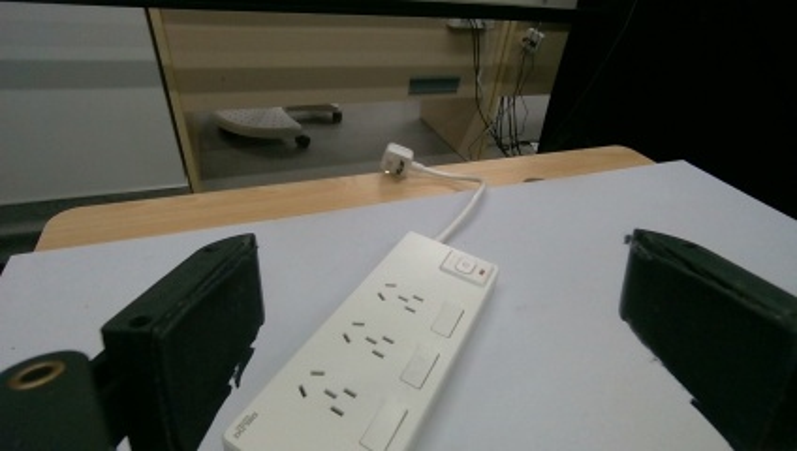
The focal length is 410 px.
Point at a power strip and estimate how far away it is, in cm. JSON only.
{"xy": [346, 399], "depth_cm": 23.0}
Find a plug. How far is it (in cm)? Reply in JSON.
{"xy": [397, 158], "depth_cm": 50.4}
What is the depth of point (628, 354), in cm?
30.6
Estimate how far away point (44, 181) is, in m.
1.21
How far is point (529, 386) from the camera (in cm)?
27.6
